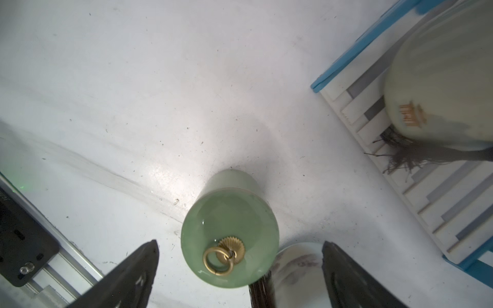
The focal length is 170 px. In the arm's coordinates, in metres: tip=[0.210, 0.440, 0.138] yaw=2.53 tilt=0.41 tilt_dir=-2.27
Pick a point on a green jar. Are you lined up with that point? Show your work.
Green jar: pixel (230, 212)
Going straight down, the gripper lands at: (239, 226)
Gap right in the image ≈ -0.007 m
Gap up in the image ≈ 0.010 m
Image right, in the arm's axes = (cos(yaw), sin(yaw)) = (cos(2.53), sin(2.53)) = (-0.819, 0.574)
Image up, in the arm's axes = (-sin(yaw), cos(yaw)) = (-0.574, -0.819)
Move = gap right × image right + gap up × image up = -0.007 × (-0.819, 0.574) + 0.010 × (-0.574, -0.819) = (0.000, -0.012) m
Target = tip + move = (0.210, 0.440) + (0.000, -0.012) = (0.210, 0.428) m
Distance to move = √(0.000² + (-0.012)²) = 0.012 m
Lined up (within 0.02 m)? 0.012 < 0.02, so yes
